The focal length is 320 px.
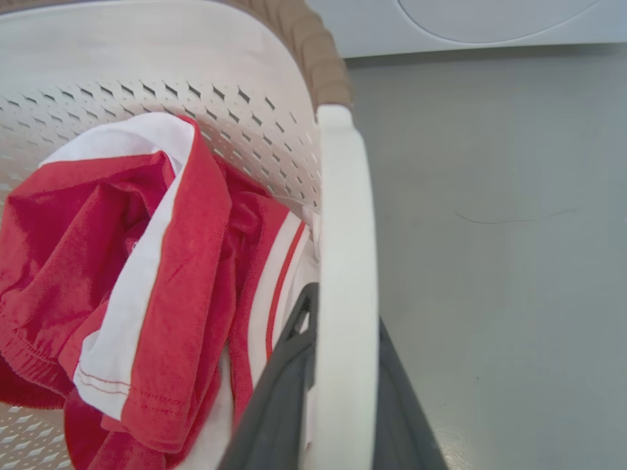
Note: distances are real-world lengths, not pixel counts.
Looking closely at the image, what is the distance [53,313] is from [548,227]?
0.264 m

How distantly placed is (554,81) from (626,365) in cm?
16.9

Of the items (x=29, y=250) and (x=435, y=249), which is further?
(x=435, y=249)

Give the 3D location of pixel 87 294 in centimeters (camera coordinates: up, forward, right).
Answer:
(-2.8, 15.1, -10.6)

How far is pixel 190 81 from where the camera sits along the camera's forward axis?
13.4 cm

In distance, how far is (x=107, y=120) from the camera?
16.0cm

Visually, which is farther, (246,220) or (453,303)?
(453,303)

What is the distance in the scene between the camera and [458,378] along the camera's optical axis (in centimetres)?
18.0

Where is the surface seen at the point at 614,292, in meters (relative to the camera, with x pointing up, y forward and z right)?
(-0.032, 0.165, 0.168)

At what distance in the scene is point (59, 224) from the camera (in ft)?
0.512

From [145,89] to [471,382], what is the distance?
0.746 feet

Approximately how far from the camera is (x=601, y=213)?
173mm

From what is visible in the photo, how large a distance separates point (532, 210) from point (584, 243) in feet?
0.110

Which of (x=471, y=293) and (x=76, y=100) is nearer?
(x=76, y=100)

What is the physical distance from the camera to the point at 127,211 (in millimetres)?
161

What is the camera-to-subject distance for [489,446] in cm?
17.2

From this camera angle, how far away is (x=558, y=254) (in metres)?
0.176

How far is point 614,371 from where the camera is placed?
0.524ft

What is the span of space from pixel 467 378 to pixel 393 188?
0.122 m

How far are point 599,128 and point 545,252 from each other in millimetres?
82

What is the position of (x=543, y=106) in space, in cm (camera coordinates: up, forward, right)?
(7.9, 18.7, 14.2)
